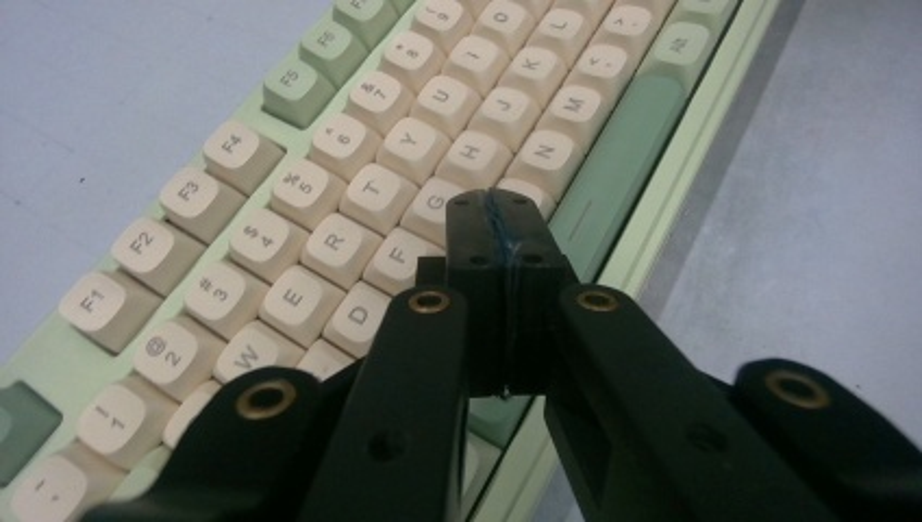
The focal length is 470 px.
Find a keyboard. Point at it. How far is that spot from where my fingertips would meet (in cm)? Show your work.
Where the fingertips would meet: at (482, 241), depth ~ 10.8 cm
Keyboard: at (431, 98), depth ~ 14.6 cm
Forward = object depth - fingertip depth = 14.6 - 10.8 = 3.8 cm
Right of the fingertips ~ -1.4 cm
Down from the fingertips ~ -4.6 cm
Total distance = sqrt(forward**2 + right**2 + down**2) = sqrt(3.8**2 + (-1.4)**2 + (-4.6)**2) = 6.1 cm
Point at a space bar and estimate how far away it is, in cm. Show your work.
Location: (588, 222)
Edge pixels: (587, 155), (642, 186)
Size in the image = sqrt((642 - 587)**2 + (186 - 155)**2) = 63 px
Actual size ~ 1.7 cm
Distance from the camera = focal length * actual size / size in the image = 470 * 1.7 / 63 = 12.7 cm
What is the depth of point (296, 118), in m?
0.151
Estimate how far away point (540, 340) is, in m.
0.087
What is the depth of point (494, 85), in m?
0.152
